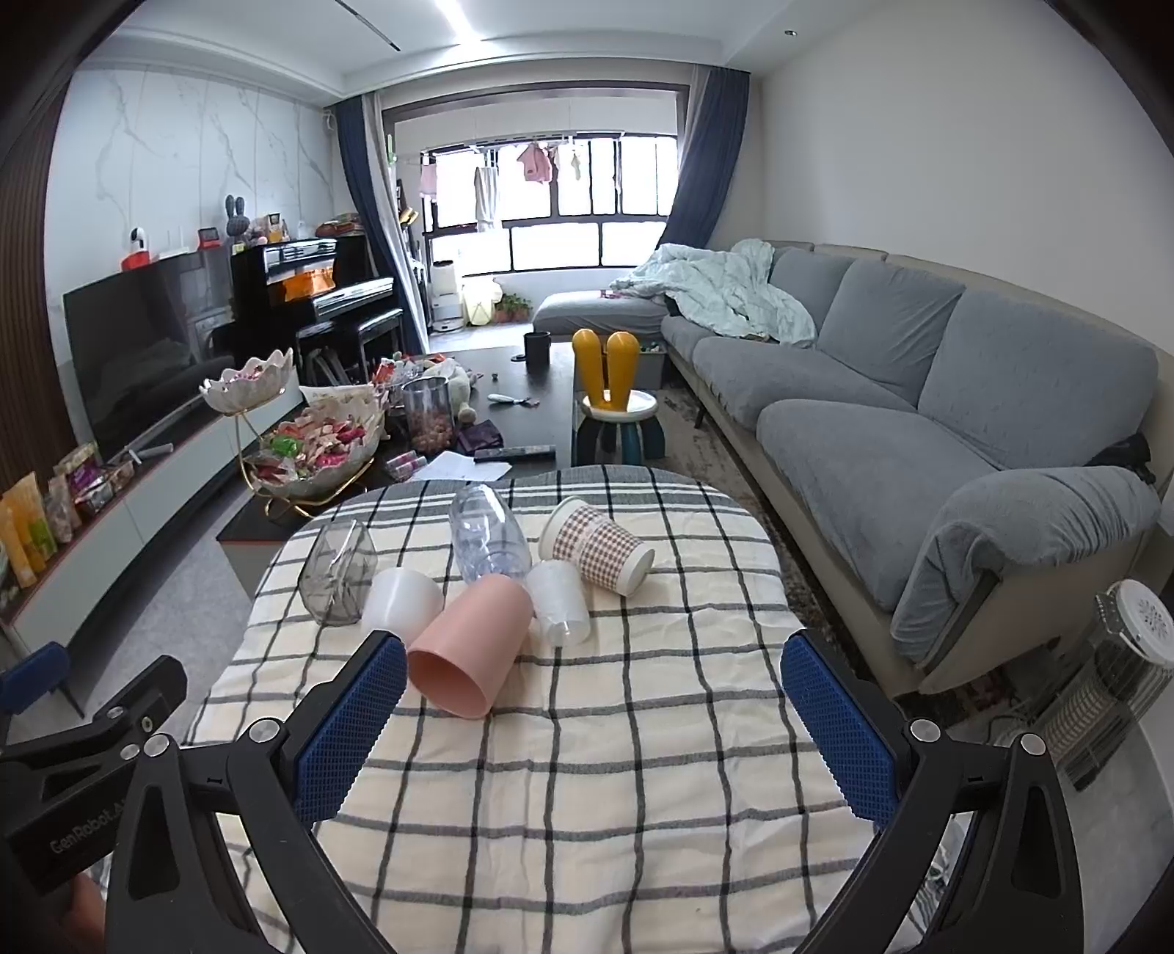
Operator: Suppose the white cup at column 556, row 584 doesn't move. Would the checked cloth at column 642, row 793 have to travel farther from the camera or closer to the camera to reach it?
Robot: Farther
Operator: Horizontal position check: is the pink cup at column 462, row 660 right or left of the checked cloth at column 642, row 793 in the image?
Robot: Left
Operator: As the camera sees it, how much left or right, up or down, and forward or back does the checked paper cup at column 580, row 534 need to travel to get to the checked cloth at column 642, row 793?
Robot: Right by 2 inches, down by 7 inches, back by 6 inches
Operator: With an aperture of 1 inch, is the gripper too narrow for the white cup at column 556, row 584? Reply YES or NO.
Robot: YES
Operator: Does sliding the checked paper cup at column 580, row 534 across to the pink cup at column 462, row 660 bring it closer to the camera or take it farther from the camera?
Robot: Closer
